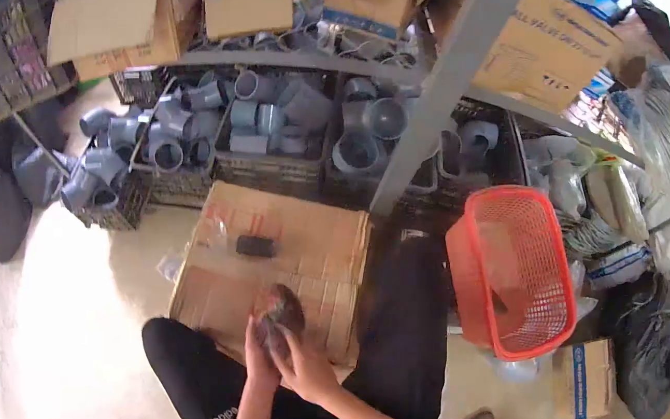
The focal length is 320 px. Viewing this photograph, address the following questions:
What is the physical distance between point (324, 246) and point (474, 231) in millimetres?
408

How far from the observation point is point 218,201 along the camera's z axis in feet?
2.887

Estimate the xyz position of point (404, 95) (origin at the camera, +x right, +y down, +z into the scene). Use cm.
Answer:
(21.4, -36.5, 95.8)

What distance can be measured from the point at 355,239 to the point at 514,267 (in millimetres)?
488

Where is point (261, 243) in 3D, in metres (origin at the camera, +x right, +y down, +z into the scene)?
(-0.202, 0.092, 0.864)

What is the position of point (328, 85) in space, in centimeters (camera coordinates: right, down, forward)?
(-2.5, -40.7, 100.0)

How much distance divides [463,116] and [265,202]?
851 millimetres

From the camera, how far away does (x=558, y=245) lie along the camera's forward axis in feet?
2.457

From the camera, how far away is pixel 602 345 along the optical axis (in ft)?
2.778

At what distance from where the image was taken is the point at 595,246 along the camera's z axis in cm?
104.2

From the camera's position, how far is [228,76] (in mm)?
1019

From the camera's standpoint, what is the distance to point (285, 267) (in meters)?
0.861

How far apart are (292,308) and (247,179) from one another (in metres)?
0.514

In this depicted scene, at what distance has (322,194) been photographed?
942mm

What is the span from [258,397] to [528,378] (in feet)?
3.423

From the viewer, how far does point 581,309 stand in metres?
0.891

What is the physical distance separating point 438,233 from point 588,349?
79.1 cm

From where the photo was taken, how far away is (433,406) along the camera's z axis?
3.042ft
